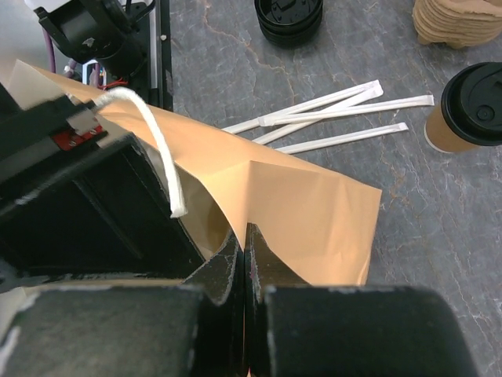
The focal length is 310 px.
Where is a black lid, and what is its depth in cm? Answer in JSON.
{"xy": [288, 21], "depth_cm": 41.2}
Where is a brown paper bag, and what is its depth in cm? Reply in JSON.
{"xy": [314, 215], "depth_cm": 20.5}
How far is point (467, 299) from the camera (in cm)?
37.6
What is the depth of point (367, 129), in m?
0.42
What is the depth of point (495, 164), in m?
0.39
